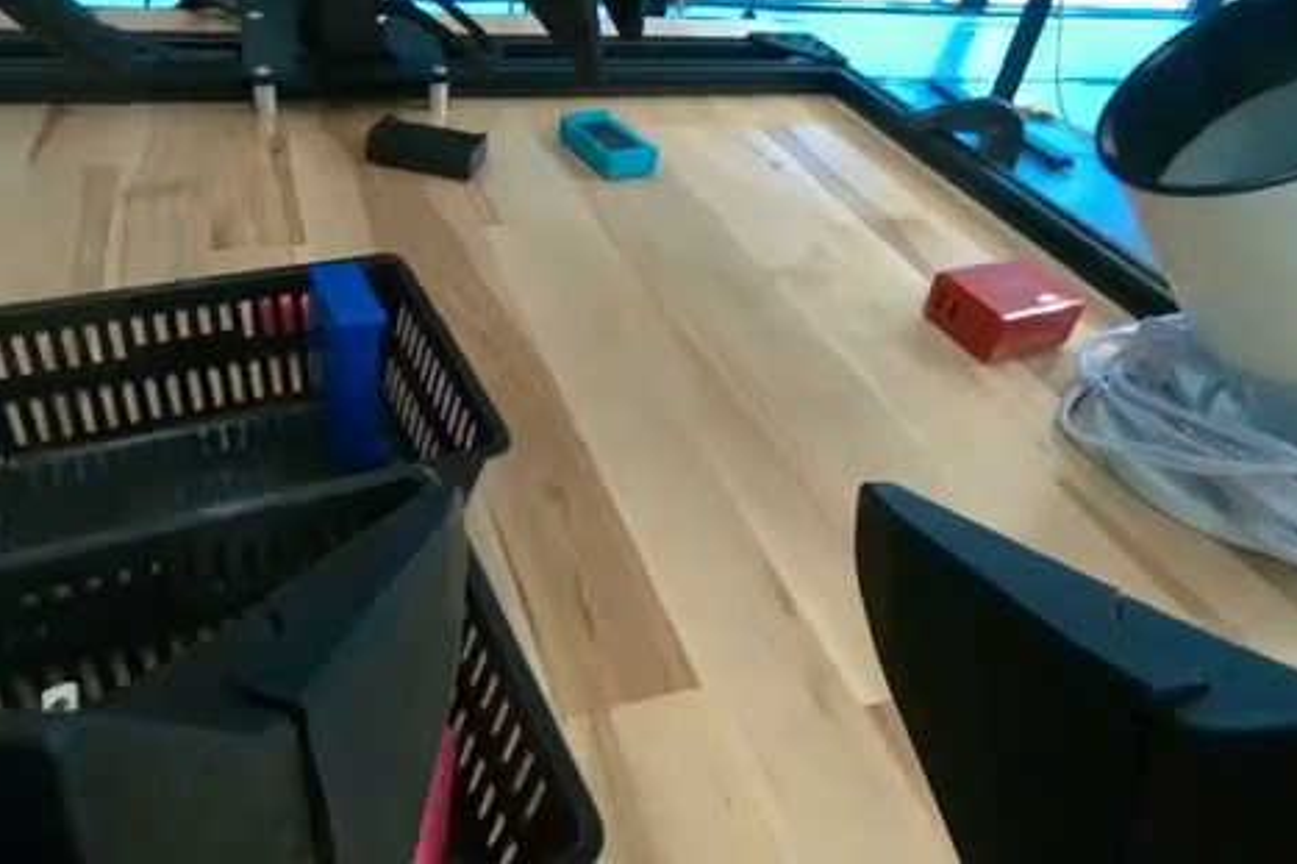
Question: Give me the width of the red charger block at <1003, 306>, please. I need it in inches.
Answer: 2.6 inches

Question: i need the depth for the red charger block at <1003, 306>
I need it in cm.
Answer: 40.6 centimetres

